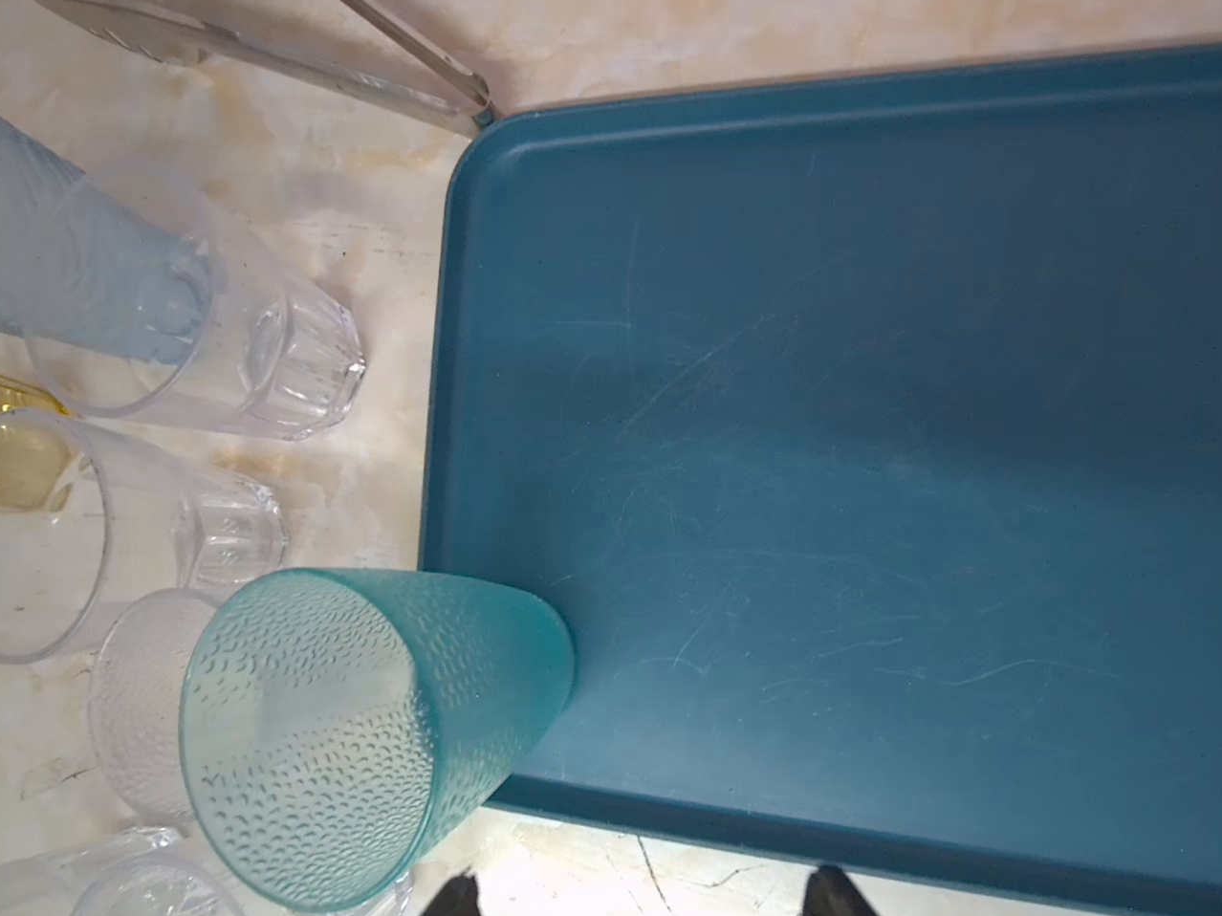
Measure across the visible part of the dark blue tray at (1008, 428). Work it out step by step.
Physical size ≈ 28.3 cm
Opposite edges: (1003, 65), (1003, 891)
Size in pixels = 891 − 65 = 826 px
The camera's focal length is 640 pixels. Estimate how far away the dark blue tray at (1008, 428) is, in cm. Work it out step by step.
Distance = focal length × physical size / size in pixels = 640 × 28.3 / 826 = 21.9 cm
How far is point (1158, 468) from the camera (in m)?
0.22
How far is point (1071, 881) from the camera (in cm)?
22.3
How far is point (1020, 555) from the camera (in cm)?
23.1
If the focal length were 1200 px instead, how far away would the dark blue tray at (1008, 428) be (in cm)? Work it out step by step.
Distance = focal length × physical size / size in pixels = 1200 × 28.3 / 826 = 41.1 cm
